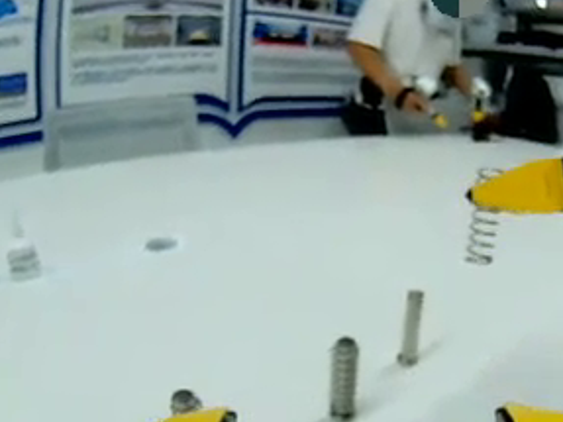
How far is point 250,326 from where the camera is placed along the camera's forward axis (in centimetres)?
33.4

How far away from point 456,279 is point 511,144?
1.358 metres

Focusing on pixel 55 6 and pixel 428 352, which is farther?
pixel 55 6

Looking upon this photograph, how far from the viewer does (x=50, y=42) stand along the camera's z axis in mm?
1704

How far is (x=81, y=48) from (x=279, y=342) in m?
2.016

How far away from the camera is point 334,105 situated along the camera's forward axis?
8.886ft

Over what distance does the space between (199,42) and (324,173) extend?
1601 mm

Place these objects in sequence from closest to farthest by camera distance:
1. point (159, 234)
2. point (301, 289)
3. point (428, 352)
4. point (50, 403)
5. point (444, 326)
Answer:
1. point (50, 403)
2. point (428, 352)
3. point (444, 326)
4. point (301, 289)
5. point (159, 234)

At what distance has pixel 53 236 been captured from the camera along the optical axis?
20.58 inches

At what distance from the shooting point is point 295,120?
2588 mm

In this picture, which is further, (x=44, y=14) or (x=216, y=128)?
(x=216, y=128)

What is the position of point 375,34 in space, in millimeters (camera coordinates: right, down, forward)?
(322, -645, 1389)

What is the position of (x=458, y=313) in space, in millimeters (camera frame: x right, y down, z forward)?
(156, 93, 341)

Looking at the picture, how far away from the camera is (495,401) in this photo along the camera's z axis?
230mm

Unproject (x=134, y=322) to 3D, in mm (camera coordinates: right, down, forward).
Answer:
(-130, 94, 337)

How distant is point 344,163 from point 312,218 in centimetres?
40.1

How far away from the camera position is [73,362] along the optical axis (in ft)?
0.918

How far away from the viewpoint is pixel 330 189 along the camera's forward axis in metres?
0.745

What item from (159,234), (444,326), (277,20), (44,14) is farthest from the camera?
(277,20)

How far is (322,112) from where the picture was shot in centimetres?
267.9

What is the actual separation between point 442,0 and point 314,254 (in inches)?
50.20

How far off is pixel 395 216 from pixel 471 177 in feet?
1.237

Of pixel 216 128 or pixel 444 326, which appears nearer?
pixel 444 326
